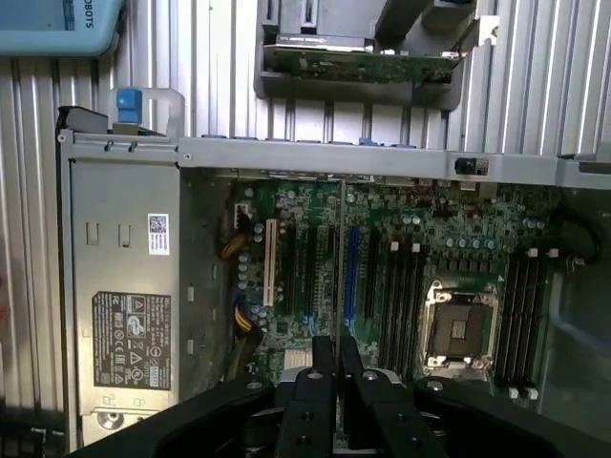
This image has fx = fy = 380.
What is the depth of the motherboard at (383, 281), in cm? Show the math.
Actual size ~ 31.7 cm
Opposite edges: (235, 275), (546, 288)
Size in the image = sqrt((546 - 235)**2 + (288 - 275)**2) = 311 px
Distance from the camera = focal length * actual size / size in the image = 380 * 31.7 / 311 = 38.7 cm
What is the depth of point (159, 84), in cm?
37.9
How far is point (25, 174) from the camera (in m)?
0.390
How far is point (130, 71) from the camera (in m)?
0.377
